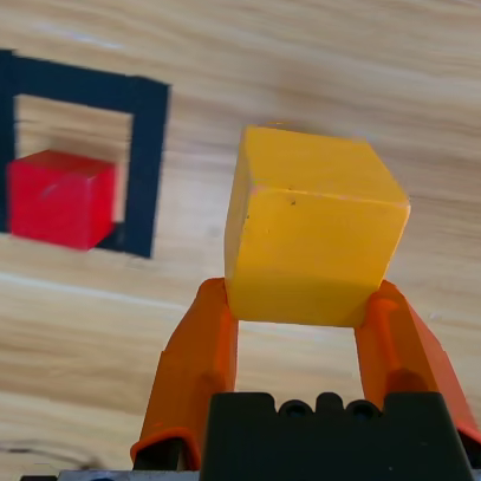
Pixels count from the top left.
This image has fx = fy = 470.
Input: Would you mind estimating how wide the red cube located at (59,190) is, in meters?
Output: ~0.052 m
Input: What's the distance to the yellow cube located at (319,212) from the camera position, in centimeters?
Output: ~10.5 cm
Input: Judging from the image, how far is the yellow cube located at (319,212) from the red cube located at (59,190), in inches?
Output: ~6.7 in
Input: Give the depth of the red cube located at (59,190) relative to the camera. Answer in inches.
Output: ~8.9 in
